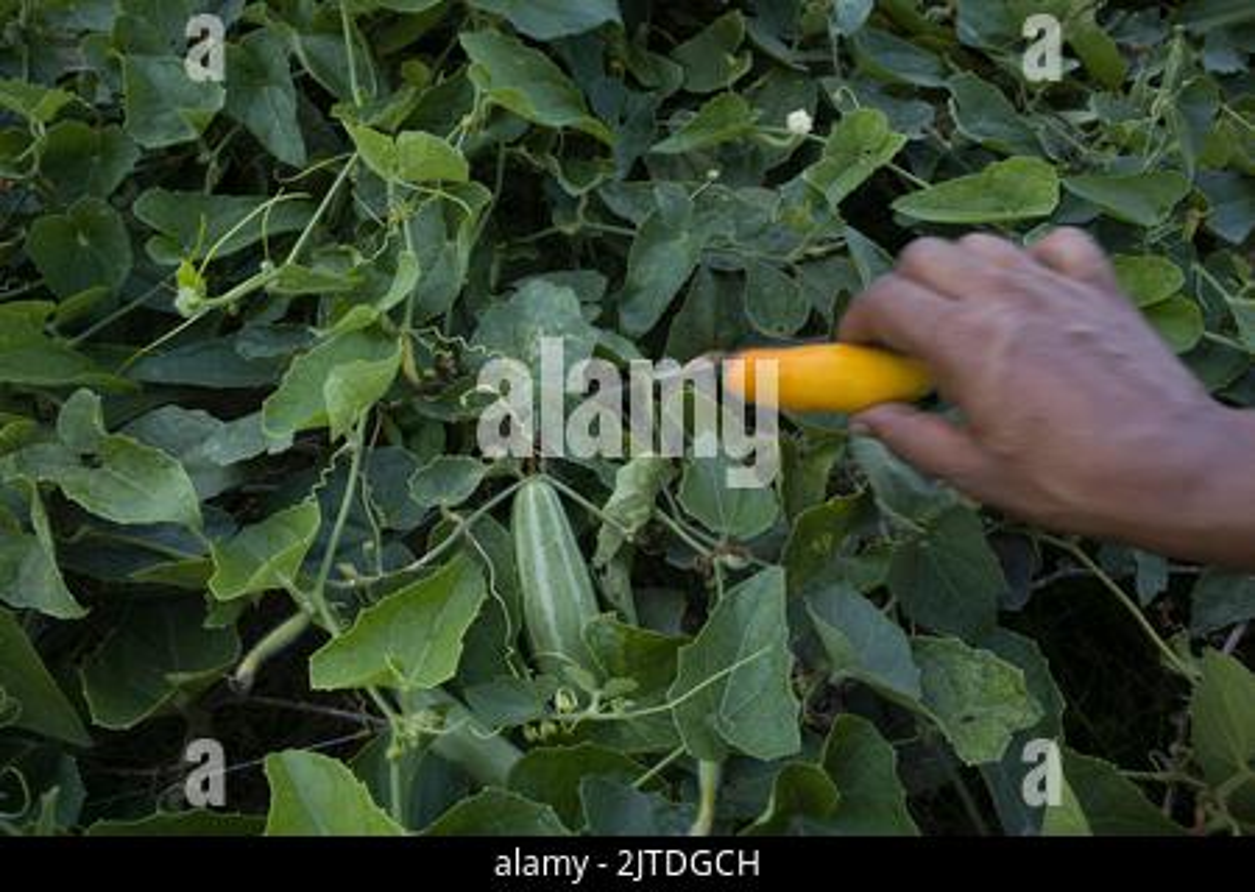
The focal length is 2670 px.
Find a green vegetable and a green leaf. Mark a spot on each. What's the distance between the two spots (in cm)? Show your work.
Green vegetable: at (550, 578), depth ~ 131.9 cm
Green leaf: at (740, 675), depth ~ 123.8 cm
Offset across the image ~ 9.9 cm
Depth offset = 131.9 - 123.8 = 8.1 cm
Total distance = sqrt(offset across the image**2 + depth offset**2) = sqrt(9.9**2 + 8.1**2) = 12.8 cm
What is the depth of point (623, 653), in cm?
127.5
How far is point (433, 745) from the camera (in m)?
1.252
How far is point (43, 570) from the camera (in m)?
1.299
